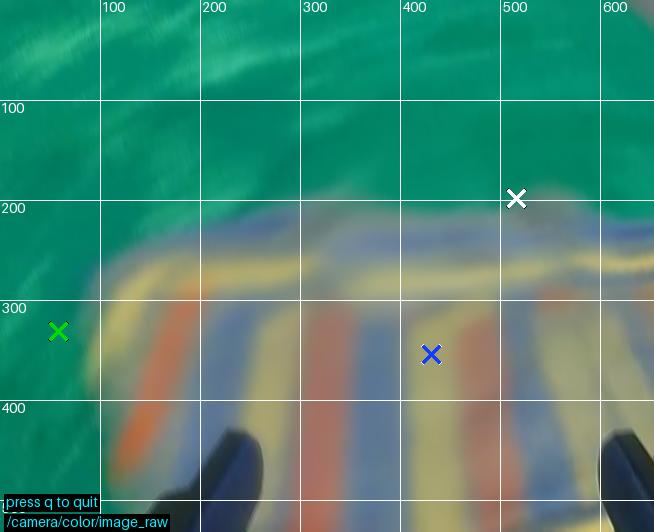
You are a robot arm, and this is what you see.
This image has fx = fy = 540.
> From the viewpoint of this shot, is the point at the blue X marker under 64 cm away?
Yes.
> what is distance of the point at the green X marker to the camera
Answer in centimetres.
Approximately 25.6 cm.
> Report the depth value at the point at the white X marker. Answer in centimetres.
Approximately 34.1 cm.
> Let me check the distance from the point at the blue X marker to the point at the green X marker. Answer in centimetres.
Approximately 19.2 cm.
